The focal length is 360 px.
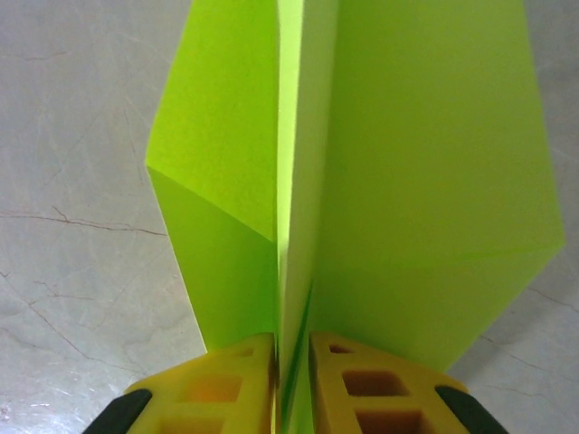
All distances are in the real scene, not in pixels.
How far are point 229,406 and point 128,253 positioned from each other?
7.5cm

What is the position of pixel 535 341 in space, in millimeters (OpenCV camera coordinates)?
(64, 31, 90)

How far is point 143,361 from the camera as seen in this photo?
12.4 centimetres

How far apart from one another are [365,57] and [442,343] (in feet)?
0.250

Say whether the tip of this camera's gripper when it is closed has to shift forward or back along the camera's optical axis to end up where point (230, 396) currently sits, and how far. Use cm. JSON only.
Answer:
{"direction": "back", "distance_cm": 2.4}

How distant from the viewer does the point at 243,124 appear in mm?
97

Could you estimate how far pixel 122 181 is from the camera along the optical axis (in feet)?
0.373

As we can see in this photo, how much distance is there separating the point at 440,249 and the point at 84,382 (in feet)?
0.441

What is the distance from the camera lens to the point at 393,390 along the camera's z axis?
2.75 inches

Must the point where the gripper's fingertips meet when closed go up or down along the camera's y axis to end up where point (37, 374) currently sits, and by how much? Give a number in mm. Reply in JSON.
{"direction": "down", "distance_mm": 27}

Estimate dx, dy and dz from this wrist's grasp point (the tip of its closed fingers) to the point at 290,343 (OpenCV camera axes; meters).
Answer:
(0.000, -0.005, -0.006)

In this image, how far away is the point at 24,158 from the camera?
122mm

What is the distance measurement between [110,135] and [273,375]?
0.287ft

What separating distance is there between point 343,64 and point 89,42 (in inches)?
3.12

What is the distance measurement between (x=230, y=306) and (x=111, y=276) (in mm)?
46

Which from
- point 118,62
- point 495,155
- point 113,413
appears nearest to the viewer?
point 113,413

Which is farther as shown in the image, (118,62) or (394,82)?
(118,62)

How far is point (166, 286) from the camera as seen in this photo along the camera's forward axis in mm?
116

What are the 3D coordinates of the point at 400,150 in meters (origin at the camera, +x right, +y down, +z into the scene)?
(0.029, -0.017, 0.089)

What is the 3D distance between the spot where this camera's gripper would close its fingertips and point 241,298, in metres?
0.022

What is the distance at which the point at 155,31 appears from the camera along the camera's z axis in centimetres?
10.2

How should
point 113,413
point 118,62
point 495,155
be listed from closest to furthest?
point 113,413 < point 495,155 < point 118,62

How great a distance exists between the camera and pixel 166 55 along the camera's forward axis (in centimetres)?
10.3

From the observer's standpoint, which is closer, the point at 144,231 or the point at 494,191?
the point at 494,191

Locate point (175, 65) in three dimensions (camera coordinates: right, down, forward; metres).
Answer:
(-0.031, -0.043, 0.100)

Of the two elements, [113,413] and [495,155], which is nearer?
[113,413]

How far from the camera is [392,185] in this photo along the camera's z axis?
9.1 cm
